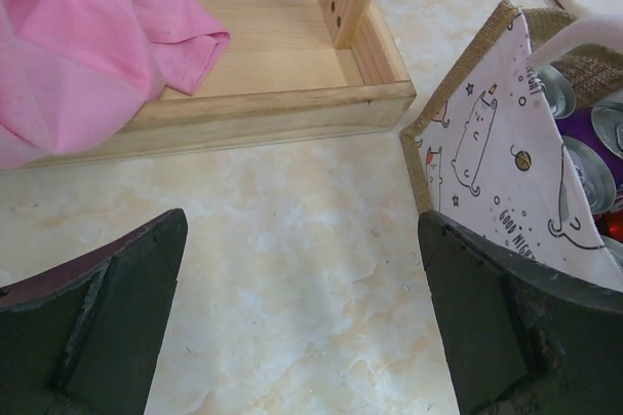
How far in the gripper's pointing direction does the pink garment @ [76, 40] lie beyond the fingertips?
165 millimetres.
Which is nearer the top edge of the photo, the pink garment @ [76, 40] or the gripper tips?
The pink garment @ [76, 40].
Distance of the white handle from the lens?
163 millimetres.
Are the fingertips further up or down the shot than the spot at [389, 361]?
Up.
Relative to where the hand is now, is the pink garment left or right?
Left.
